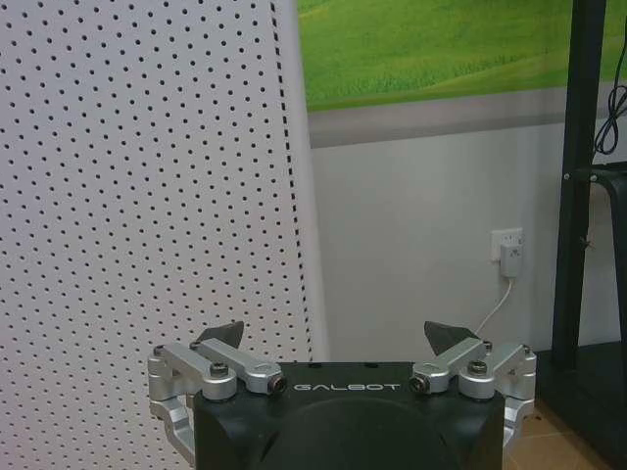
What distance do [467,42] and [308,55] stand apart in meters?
0.376

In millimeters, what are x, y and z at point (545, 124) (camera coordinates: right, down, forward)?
(568, -289, 951)

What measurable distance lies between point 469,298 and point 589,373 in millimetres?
325

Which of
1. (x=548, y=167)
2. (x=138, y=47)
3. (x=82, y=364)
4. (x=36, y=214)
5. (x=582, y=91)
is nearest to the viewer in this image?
(x=138, y=47)

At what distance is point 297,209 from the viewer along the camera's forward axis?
0.444 metres

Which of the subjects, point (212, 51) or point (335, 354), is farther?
point (335, 354)

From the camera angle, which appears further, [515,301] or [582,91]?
[515,301]

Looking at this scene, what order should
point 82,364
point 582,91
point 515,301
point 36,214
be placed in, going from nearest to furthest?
point 36,214 < point 82,364 < point 582,91 < point 515,301

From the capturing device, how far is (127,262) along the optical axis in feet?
1.432

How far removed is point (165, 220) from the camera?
1.404ft

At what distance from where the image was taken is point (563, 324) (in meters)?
0.932

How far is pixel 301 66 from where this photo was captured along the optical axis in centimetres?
42.4

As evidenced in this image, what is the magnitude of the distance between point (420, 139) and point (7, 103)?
803 millimetres

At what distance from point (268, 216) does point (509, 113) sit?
78.4 centimetres

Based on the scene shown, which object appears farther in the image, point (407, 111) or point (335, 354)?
point (335, 354)

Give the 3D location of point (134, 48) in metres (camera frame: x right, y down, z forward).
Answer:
(-0.183, -0.194, 0.384)

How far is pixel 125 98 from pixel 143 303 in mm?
227

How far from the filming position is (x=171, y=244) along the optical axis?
0.434 meters

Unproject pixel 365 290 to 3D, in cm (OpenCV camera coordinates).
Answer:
(13.2, 13.2, 103.1)

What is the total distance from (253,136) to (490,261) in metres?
0.833

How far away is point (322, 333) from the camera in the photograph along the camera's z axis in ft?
1.609

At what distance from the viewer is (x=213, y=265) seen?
1.457ft

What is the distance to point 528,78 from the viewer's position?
92.1 centimetres
